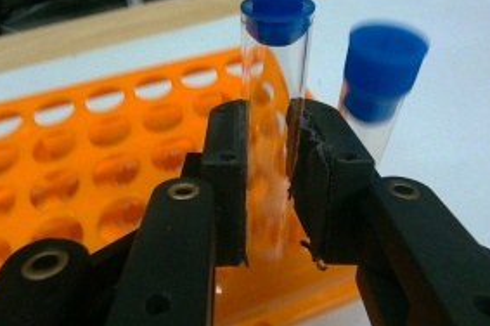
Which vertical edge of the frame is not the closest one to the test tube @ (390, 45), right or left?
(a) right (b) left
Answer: b
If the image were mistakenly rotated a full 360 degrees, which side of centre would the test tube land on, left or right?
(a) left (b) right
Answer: b
